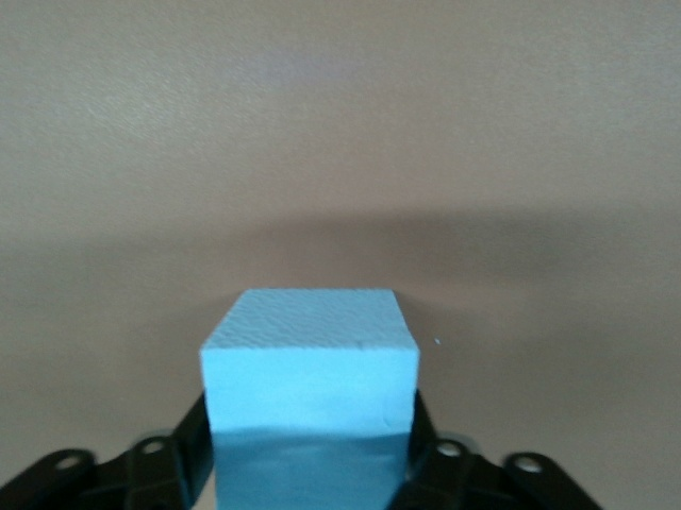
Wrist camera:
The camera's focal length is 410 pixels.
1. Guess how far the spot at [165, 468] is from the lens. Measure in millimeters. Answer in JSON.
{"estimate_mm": 104}
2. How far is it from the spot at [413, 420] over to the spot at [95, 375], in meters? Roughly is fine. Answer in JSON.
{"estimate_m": 0.14}
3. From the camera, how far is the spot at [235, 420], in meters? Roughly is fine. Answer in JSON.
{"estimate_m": 0.12}
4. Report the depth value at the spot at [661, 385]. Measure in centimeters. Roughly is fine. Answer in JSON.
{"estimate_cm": 18}
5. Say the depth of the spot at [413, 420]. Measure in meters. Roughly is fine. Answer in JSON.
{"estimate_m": 0.13}
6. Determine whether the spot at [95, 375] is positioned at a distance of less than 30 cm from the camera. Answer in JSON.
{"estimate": true}
